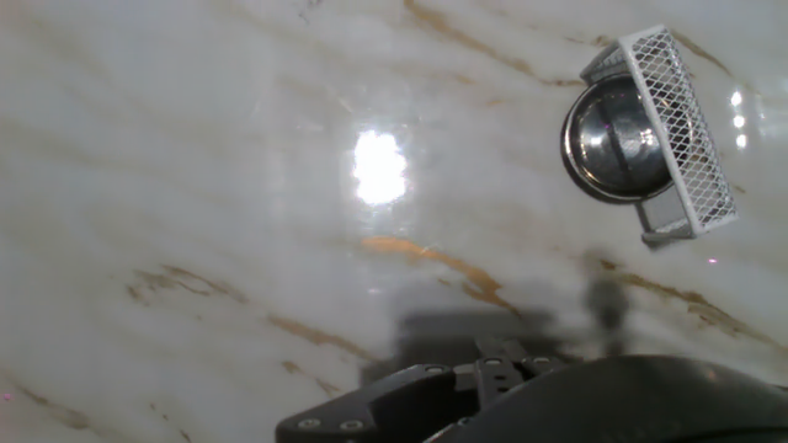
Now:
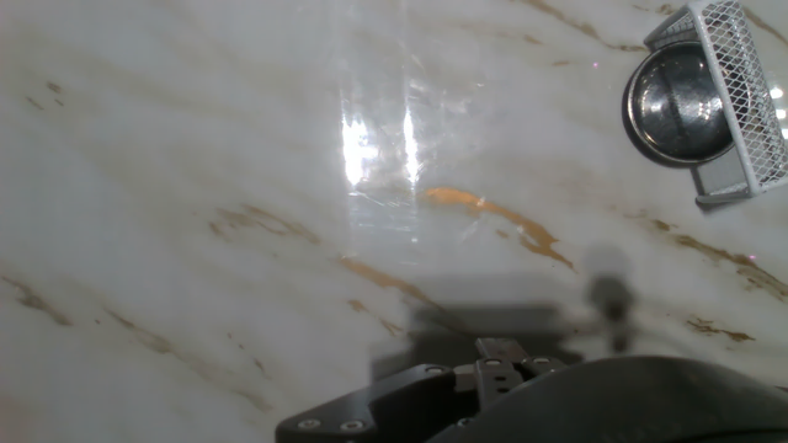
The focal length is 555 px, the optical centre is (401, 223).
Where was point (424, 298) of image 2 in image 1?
[362, 354]
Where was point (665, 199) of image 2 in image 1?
[610, 238]
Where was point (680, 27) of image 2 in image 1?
[616, 59]
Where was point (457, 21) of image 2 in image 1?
[385, 61]
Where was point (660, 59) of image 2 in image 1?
[597, 94]
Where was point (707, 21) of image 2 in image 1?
[638, 56]
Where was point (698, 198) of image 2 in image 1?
[644, 235]
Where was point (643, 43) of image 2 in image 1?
[579, 77]
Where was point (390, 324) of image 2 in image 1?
[327, 384]
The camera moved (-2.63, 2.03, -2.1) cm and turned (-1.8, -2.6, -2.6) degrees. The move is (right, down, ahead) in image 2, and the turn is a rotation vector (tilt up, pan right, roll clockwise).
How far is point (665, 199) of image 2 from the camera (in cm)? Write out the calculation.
Match in image 1: (610, 238)
Lens distortion: small
With the camera's turn undone = (610, 238) rotated by (1.8, 2.6, 2.6) degrees = (639, 231)
Shift in y = 231 - 199 = 32 px
Pixels from centre = 231 - 223 = 8 px
Depth = (focal length * move down - pixels from centre * move ahead) / shift = (555 * 2.03 - 8 * (-2.1)) / 32 = (1126.65 - (-16.8)) / 32 = 1143.45 / 32 = 35.7 cm
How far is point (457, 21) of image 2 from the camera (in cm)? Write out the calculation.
Match in image 1: (385, 61)
Lens distortion: small
With the camera's turn undone = (385, 61) rotated by (1.8, 2.6, 2.6) degrees = (418, 42)
Shift in x = 418 - 457 = -39 px
Pixels from centre = 418 - 401 = 17 px
Depth = (focal length * move right - pixels from centre * move ahead) / shift = (555 * (-2.63) - 17 * (-2.1)) / (-39) = (-1459.65 - (-35.7)) / (-39) = -1423.95 / (-39) = 36.5 cm
